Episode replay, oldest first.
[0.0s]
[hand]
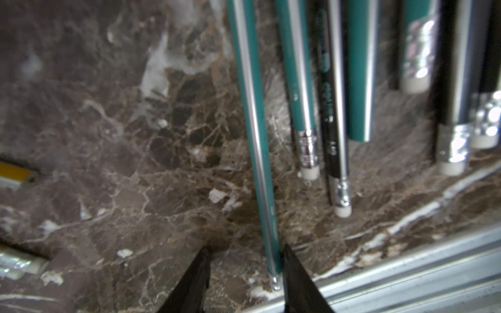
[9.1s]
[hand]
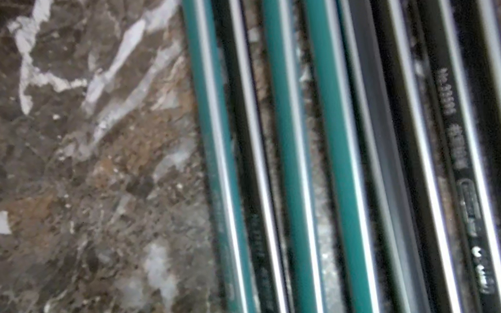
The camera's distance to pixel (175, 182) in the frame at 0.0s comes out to 0.076 metres.
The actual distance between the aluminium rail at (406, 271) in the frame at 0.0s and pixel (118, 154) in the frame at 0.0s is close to 0.159 metres.
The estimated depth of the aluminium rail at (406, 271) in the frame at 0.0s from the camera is 0.100 metres.
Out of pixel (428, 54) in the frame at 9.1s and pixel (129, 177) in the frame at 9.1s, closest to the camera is pixel (129, 177) in the frame at 9.1s.
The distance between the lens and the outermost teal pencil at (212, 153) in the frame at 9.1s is 0.106 metres.
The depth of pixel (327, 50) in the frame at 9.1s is 0.112 metres.
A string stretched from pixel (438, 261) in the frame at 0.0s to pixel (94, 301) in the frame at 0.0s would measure 0.210 metres.
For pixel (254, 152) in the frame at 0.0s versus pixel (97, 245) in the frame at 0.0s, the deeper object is pixel (97, 245) in the frame at 0.0s.
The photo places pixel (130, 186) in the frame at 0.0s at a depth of 0.077 metres.
